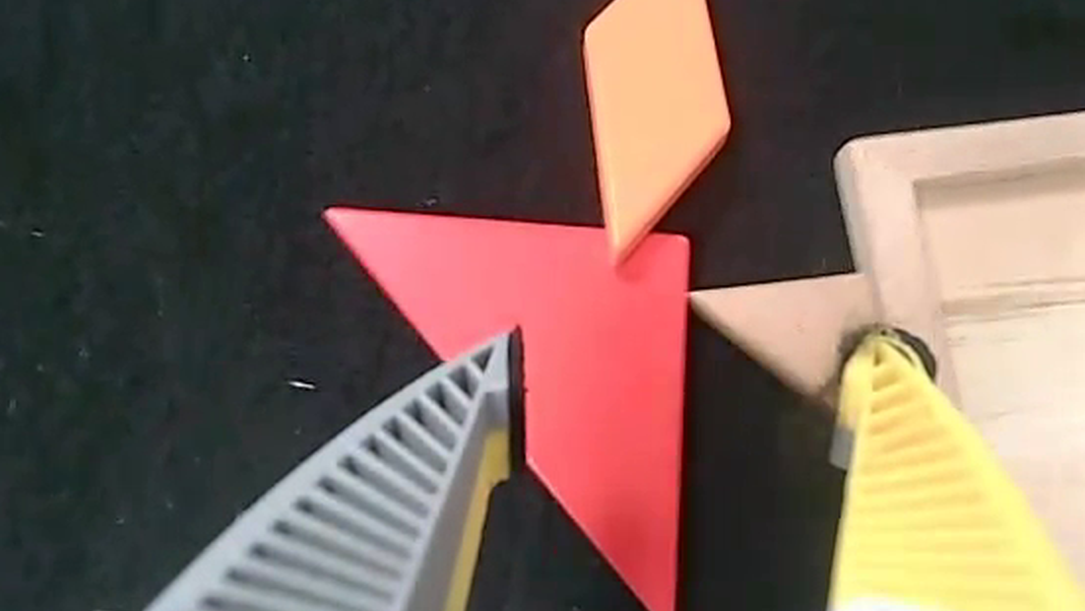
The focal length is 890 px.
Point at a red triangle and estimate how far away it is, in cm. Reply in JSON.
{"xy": [603, 324], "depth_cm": 16.7}
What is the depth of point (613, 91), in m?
0.176
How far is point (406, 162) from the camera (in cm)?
17.9
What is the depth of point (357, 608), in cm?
8.1
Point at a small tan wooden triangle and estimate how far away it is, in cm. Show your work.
Location: (788, 324)
Endpoints: (779, 283), (791, 387)
Size in pixels = sqrt((791 - 779)^2 + (387 - 283)^2) = 105 px
Real size ≈ 1.9 cm
Depth = focal length * real size / size in pixels = 890 * 1.9 / 105 = 16.1 cm
